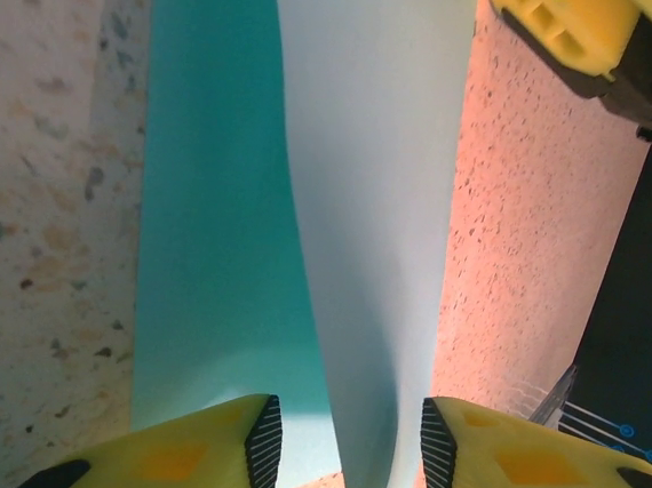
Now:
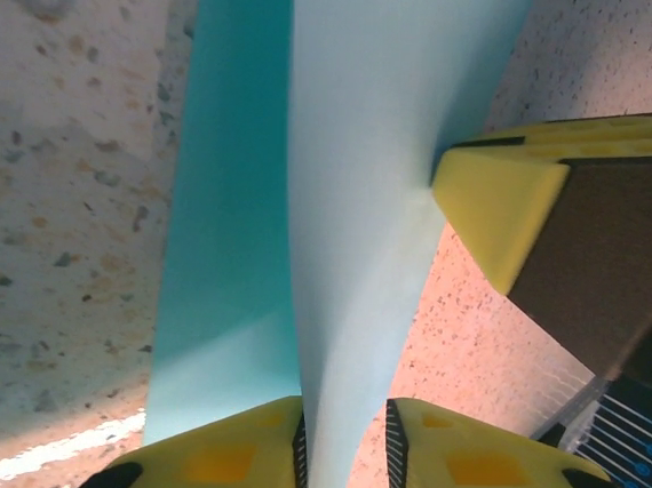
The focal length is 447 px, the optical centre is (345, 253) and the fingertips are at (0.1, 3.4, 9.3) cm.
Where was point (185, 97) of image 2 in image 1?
[147, 37]
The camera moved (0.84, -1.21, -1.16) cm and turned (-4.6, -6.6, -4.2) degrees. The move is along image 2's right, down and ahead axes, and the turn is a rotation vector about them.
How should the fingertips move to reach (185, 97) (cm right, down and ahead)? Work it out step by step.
In image 1: (147, 37)
Lens distortion: small
Corrected for the turn = (147, 37) rotated by (4.6, 6.6, 4.2) degrees = (216, -11)
Disparity in y = -11 - 97 = -108 px
Pixels from centre = -11 - 253 = -264 px
Depth = (focal length · move down - pixels from centre · move ahead) / disparity = (447 · (-1.21) - (-264) · (-1.16)) / (-108) = (-540.87 - 306.24) / (-108) = -847.11 / (-108) = 7.8 cm
Right of the camera = (x - centre x) · depth / focal length = (185 - 345) · 7.8 / 447 = -2.8 cm
Down from the camera = (y - centre y) · depth / focal length = (97 - 253) · 7.8 / 447 = -2.7 cm
Offset = (right, down, depth) - fingertips = (-2.8, -2.7, 7.8) - (0.1, 3.4, 9.3) = (-2.9, -6.1, -1.5) cm
Would closing now pinch that exact spot? no
